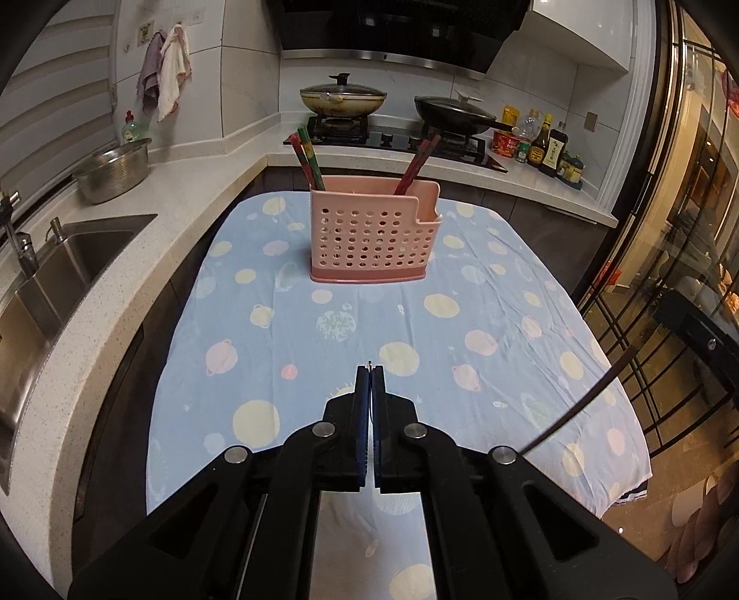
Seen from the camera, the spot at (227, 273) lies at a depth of 16.1 inches.
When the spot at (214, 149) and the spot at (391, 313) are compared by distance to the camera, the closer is the spot at (391, 313).
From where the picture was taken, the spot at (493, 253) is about 21.6 inches away.
